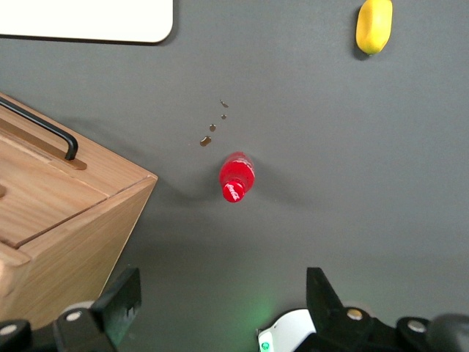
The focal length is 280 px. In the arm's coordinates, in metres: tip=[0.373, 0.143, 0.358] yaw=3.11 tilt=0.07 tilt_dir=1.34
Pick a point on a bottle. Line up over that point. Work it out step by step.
Bottle: at (237, 176)
Going straight down, the gripper lands at: (232, 190)
Gap right in the picture: about 0.006 m
Gap up in the picture: about 0.009 m
Picture right, in the arm's axes = (cos(yaw), sin(yaw)) = (cos(3.11), sin(3.11)) = (-1.000, 0.032)
Picture up, in the arm's axes = (-sin(yaw), cos(yaw)) = (-0.032, -1.000)
Move = gap right * picture right + gap up * picture up = 0.006 * (-1.000, 0.032) + 0.009 * (-0.032, -1.000) = (-0.006, -0.009) m
Target = tip + move = (0.373, 0.143) + (-0.006, -0.009) = (0.367, 0.134) m
Length of the move = sqrt((-0.006)^2 + (-0.009)^2) = 0.011 m
Lined up before moving (within 0.02 m)? 0.011 < 0.02, so yes
